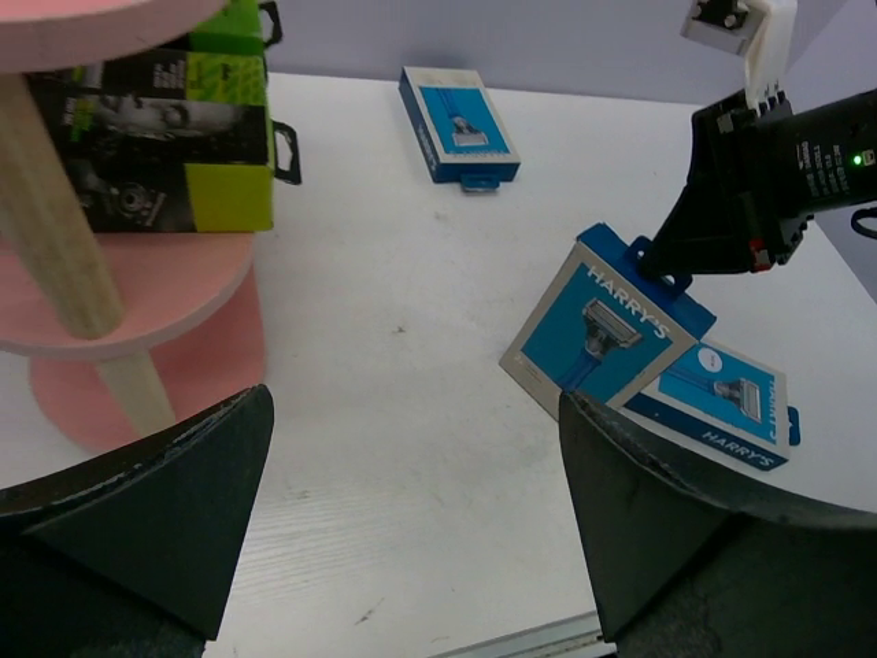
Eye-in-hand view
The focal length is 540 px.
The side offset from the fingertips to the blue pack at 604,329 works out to 13.8 centimetres right.
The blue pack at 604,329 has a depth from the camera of 43.3 centimetres.
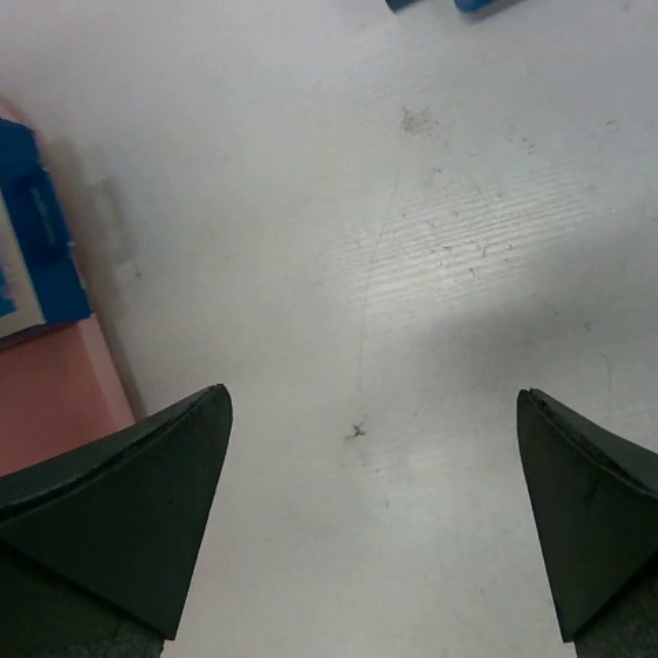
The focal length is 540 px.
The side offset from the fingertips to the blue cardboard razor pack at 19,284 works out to 19.2 centimetres left.
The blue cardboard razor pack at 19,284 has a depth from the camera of 27.9 centimetres.
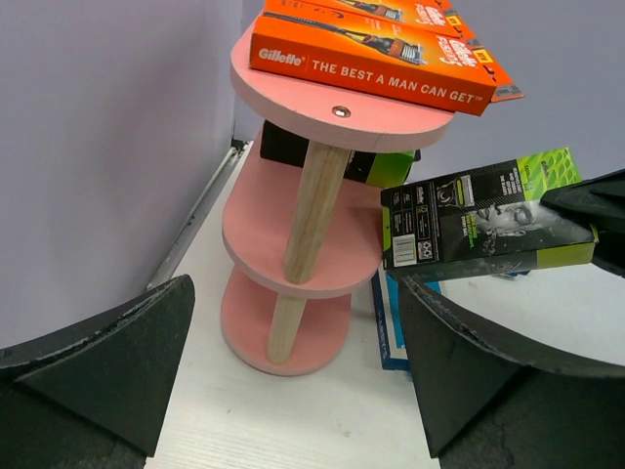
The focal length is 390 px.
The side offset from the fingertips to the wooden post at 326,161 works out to 1.4 centimetres right.
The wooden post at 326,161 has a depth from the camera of 25.9 centimetres.
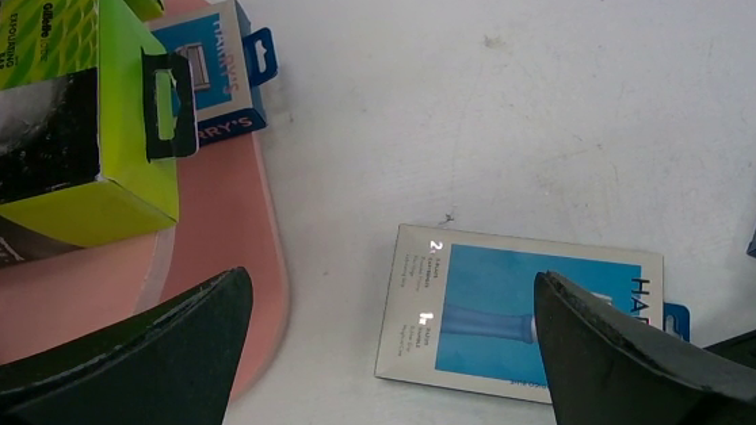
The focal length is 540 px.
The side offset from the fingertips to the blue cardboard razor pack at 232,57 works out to 14.3 centimetres left.
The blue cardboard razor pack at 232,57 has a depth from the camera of 42.6 centimetres.
